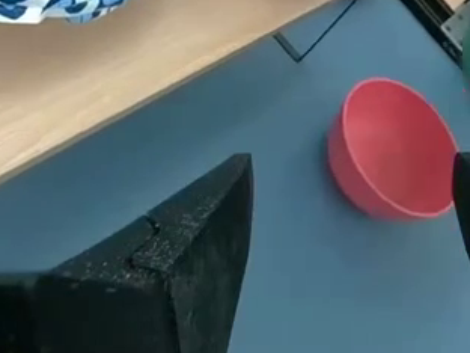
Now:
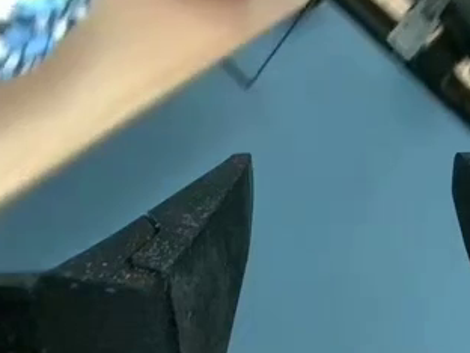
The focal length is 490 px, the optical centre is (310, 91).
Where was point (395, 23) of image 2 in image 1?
[449, 14]
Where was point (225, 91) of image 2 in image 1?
[276, 63]
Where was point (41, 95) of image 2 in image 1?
[109, 43]
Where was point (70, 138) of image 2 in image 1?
[133, 87]
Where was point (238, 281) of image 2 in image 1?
on the gripper
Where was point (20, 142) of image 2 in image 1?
[88, 86]
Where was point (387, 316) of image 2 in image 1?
[414, 304]
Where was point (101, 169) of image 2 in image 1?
[150, 126]
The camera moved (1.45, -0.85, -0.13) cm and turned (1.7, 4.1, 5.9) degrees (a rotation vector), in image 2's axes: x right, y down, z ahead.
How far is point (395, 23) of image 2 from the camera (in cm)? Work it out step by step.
Match in image 1: (449, 14)
Lens distortion: small
With the camera's turn undone = (449, 14) rotated by (-1.7, -4.1, -5.9) degrees = (404, 18)
Parallax in x = 404 − 395 = 9 px, too small to triangulate
Depth by eye ≈ 87.7 cm
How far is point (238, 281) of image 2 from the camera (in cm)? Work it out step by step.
Match in image 1: it moves with the camera, so can't triangulate
Depth by eye ≈ 9.1 cm
